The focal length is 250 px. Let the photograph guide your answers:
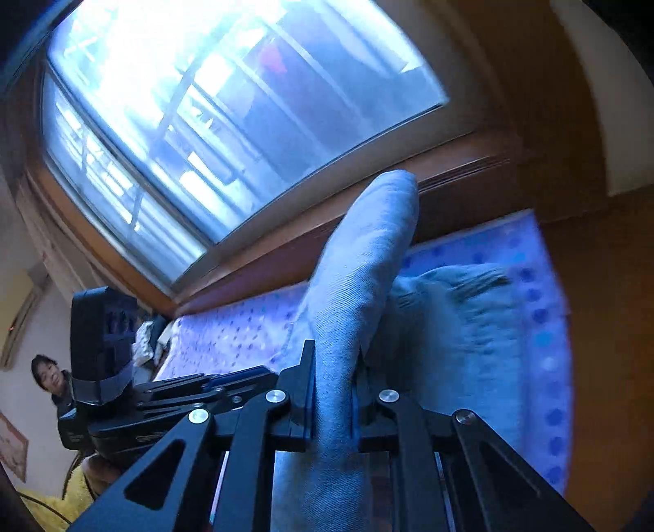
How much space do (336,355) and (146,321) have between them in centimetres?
108.4

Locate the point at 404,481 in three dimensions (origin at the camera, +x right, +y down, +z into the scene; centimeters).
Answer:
(1.7, 4.7, 4.2)

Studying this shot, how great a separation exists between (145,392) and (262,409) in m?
0.08

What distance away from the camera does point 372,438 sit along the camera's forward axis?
6.3cm

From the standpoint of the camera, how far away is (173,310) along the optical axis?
90.1cm

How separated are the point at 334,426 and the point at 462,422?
0.04m

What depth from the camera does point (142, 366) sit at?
745mm

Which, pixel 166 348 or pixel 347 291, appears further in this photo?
pixel 166 348

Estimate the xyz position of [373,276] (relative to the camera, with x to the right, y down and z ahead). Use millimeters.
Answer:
(22, -1, 121)

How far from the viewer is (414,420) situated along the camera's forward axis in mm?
64

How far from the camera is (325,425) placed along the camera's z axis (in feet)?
0.26

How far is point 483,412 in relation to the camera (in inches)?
5.20

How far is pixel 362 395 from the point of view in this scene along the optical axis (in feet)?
0.26

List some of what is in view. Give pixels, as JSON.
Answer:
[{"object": "waistband", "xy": [464, 318]}, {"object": "person", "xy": [48, 377]}, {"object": "jeans", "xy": [359, 269]}]

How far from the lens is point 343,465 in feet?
0.24

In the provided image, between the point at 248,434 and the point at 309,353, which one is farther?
the point at 309,353

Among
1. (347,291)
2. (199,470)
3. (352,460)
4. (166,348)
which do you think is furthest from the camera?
(166,348)
